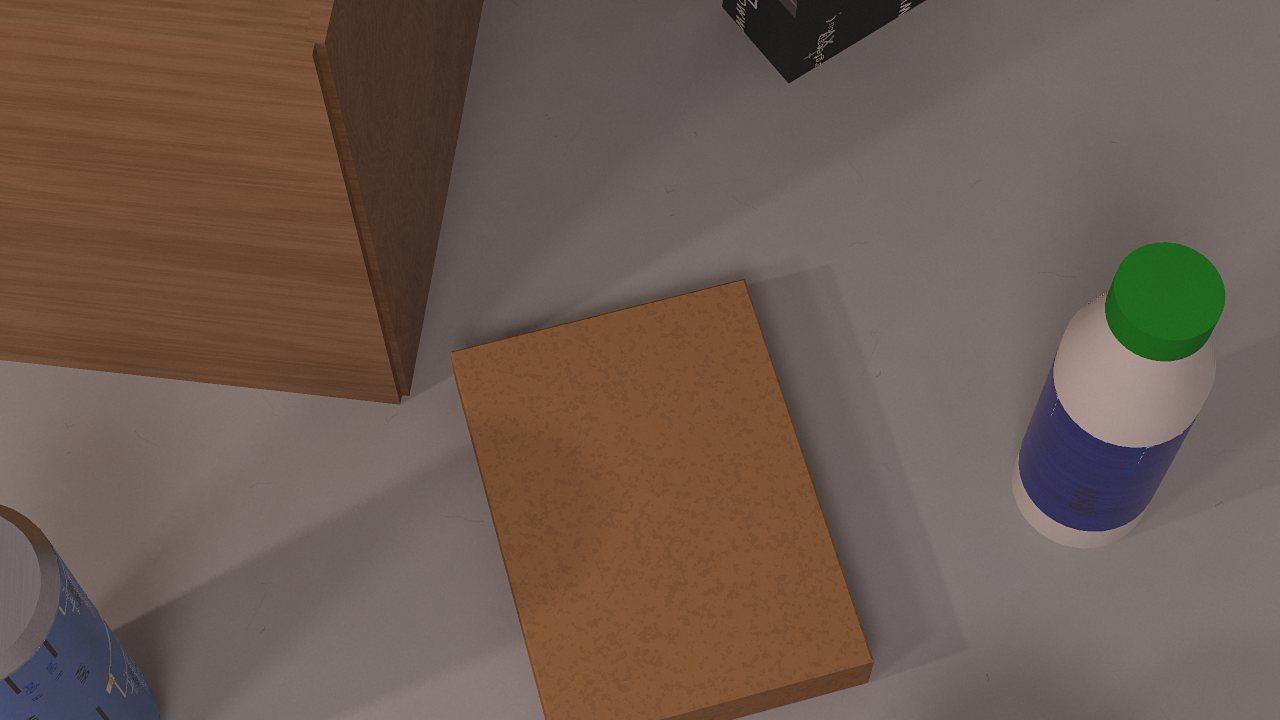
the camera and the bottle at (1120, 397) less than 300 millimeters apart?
no
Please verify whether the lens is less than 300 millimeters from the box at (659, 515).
no
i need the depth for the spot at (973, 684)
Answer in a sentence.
The estimated depth of the spot at (973, 684) from the camera is 679 millimeters.
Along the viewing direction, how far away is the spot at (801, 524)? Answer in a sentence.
In camera coordinates, the spot at (801, 524) has a depth of 678 millimeters.
